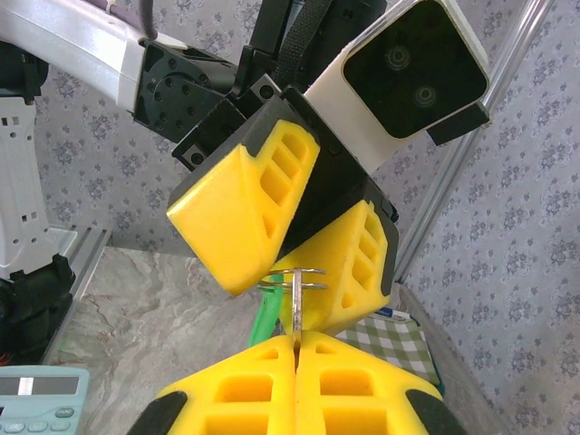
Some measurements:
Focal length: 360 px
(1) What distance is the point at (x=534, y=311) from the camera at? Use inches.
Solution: Approximately 24.3 inches
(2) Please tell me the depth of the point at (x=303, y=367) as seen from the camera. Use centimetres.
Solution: Approximately 7.2 centimetres
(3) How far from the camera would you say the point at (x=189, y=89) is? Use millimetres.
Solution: Approximately 227 millimetres
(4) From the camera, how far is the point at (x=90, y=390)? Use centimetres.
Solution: Approximately 46.0 centimetres
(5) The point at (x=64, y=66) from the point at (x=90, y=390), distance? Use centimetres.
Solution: Approximately 40.1 centimetres
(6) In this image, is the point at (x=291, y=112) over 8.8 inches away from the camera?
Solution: Nope
